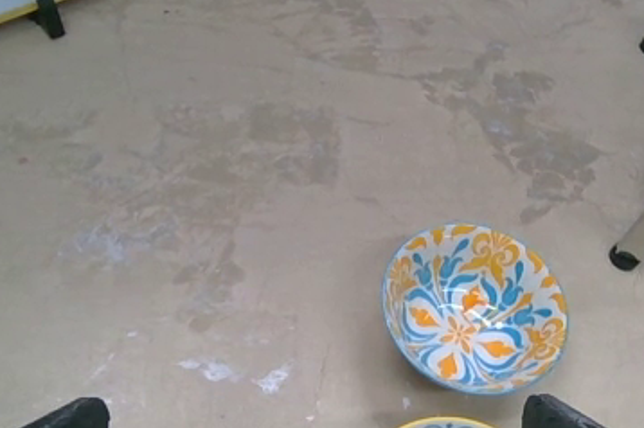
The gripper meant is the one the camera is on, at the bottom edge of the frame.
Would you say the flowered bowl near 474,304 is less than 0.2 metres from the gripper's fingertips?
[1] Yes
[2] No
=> 2
